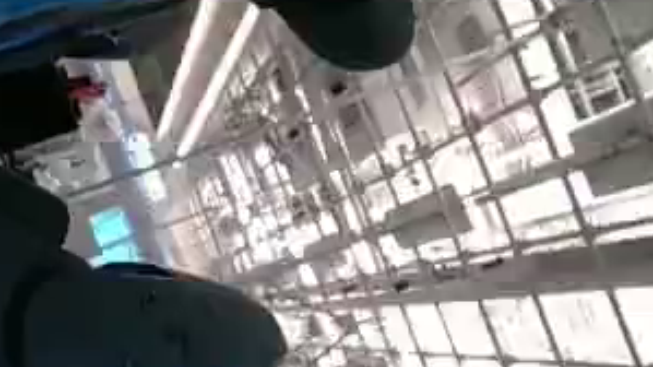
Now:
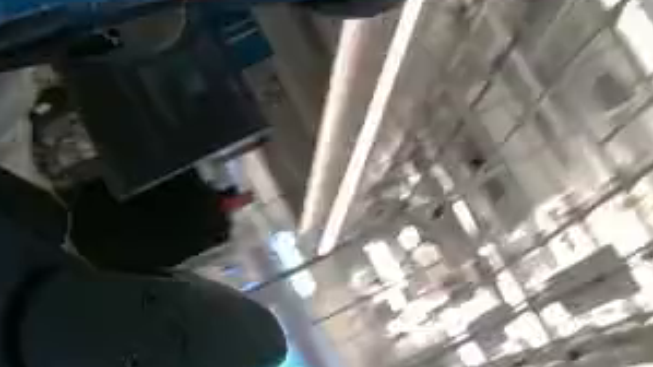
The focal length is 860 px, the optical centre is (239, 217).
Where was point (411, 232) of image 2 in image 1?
[265, 149]
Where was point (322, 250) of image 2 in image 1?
[176, 155]
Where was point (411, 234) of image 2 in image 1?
[265, 152]
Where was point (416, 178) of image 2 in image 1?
[277, 96]
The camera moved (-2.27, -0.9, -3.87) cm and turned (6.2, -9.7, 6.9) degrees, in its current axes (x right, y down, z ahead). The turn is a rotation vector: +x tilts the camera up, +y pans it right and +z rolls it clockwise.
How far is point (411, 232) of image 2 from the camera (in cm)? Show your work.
In image 1: (265, 149)
Lens distortion: small
Corrected for the turn = (265, 149) rotated by (-6.2, 9.7, -6.9) degrees = (409, 230)
Parallax in x = 409 - 411 = -2 px, too small to triangulate
Estimated depth ≈ 594.8 cm
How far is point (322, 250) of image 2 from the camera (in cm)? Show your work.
In image 1: (176, 155)
Lens distortion: small
Corrected for the turn = (176, 155) rotated by (-6.2, 9.7, -6.9) degrees = (320, 247)
Parallax in y = 247 - 250 = -3 px, too small to triangulate
Estimated depth ≈ 585.8 cm
